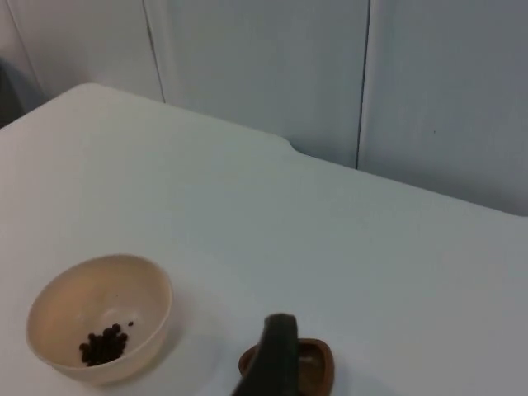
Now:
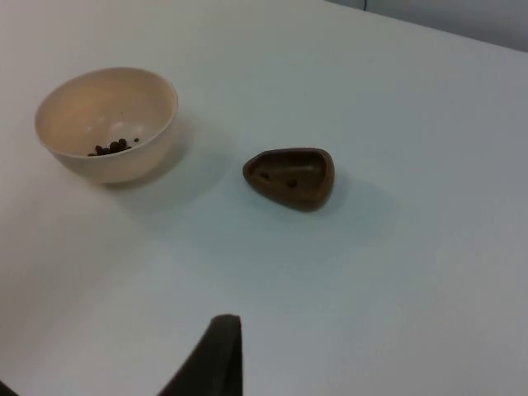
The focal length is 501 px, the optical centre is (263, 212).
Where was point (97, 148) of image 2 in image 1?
[90, 336]
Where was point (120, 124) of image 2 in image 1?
[114, 310]
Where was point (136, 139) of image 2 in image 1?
[130, 323]
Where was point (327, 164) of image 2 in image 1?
[326, 360]
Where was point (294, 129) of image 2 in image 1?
[291, 306]
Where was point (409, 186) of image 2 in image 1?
[413, 377]
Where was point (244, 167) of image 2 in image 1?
[240, 360]
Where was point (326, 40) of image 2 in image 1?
[318, 200]
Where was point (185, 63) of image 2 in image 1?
[180, 230]
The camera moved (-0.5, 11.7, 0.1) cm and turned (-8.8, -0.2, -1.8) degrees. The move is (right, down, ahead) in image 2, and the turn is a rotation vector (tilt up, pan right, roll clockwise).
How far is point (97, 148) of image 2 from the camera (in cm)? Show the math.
In image 1: (90, 336)
Lens distortion: small
Without the rotation = (90, 336) rotated by (8.8, 0.2, 1.8) degrees = (94, 251)
Shift in y = 251 - 148 = 103 px
Pixels from centre = 251 - 212 = 39 px
Depth = (focal length * move down - pixels from centre * move ahead) / shift = (501 * 11.7 - 39 * 0.1) / 103 = (5861.7 - 3.9) / 103 = 5857.8 / 103 = 56.9 cm
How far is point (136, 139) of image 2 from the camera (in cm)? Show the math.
In image 1: (130, 323)
Lens distortion: small
Without the rotation = (130, 323) rotated by (8.8, 0.2, 1.8) degrees = (132, 240)
Shift in y = 240 - 139 = 101 px
Pixels from centre = 240 - 212 = 28 px
Depth = (focal length * move down - pixels from centre * move ahead) / shift = (501 * 11.7 - 28 * 0.1) / 101 = (5861.7 - 2.8) / 101 = 5858.9 / 101 = 58.0 cm
